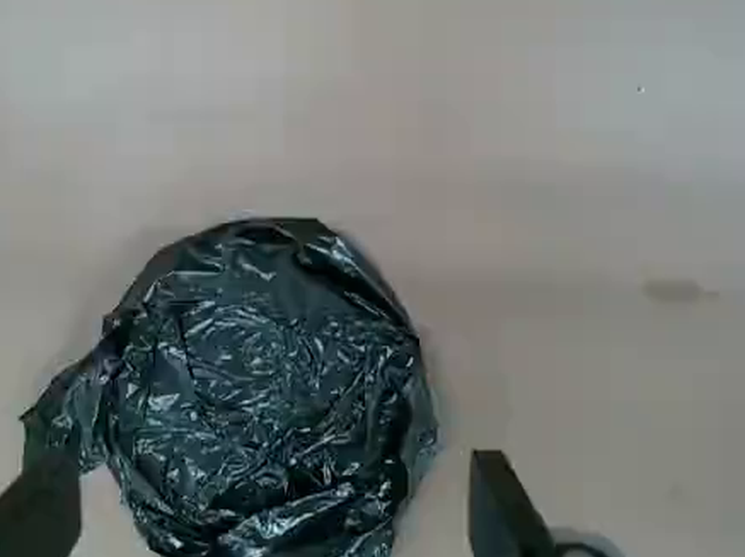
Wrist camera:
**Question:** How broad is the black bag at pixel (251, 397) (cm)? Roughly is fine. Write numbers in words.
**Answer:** Thirty-two centimetres.

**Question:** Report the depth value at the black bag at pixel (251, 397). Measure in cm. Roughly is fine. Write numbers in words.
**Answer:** Sixty-four centimetres.

